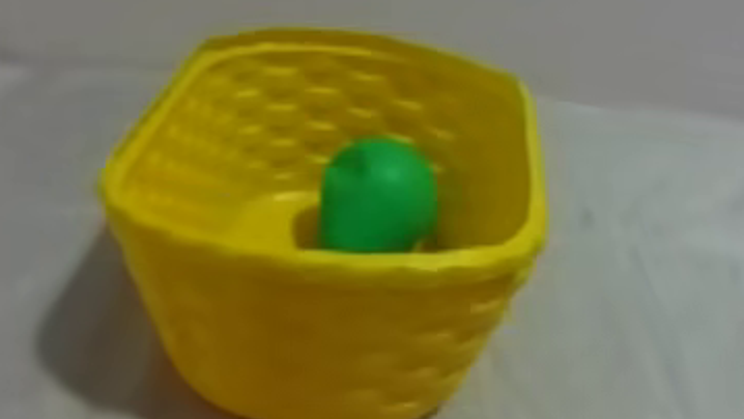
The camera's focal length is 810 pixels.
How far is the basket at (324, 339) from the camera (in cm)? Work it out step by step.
Physical size ≈ 18.4 cm
Opposite edges: (102, 174), (522, 279)
Size in the image = sqrt((522 - 102)^2 + (279 - 174)^2) = 433 px
Depth = focal length * physical size / size in the image = 810 * 18.4 / 433 = 34.4 cm
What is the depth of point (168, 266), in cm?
30.6
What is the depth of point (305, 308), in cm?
30.4
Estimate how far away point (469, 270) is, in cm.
30.4
